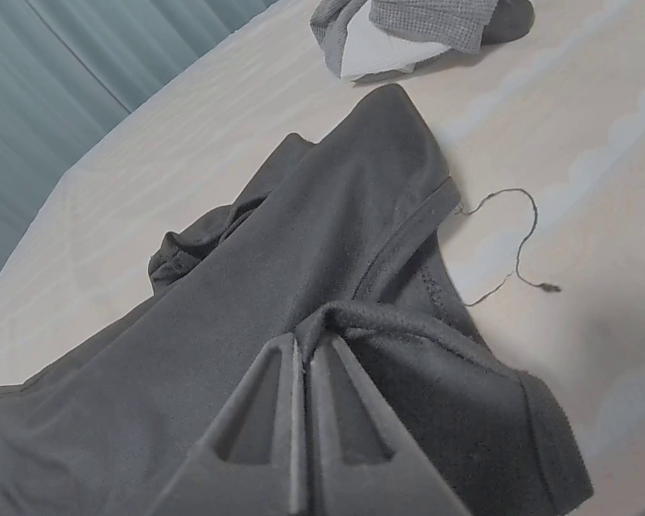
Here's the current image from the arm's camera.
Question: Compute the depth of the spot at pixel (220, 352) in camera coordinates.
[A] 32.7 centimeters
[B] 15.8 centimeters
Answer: B

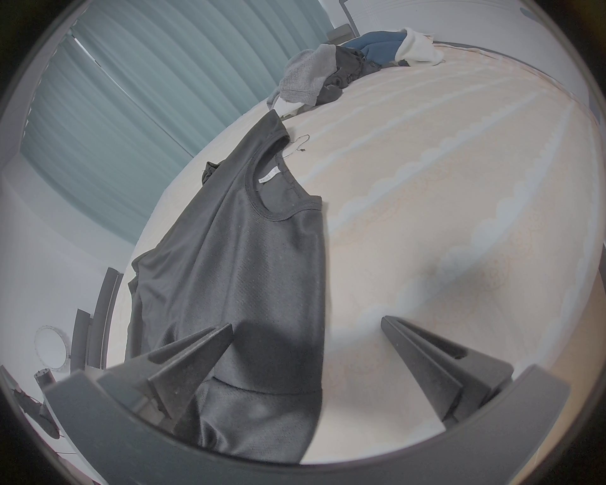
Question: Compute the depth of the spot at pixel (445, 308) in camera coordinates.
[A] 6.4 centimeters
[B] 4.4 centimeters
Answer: A

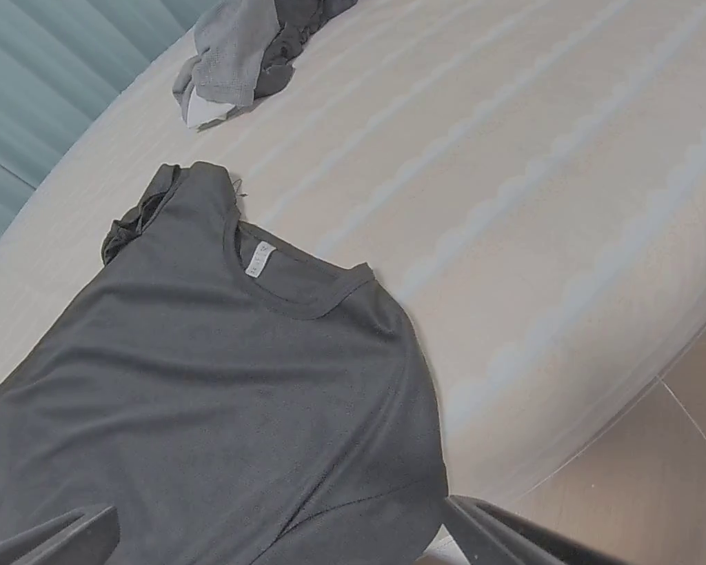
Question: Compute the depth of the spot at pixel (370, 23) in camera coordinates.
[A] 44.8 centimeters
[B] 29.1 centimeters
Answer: A

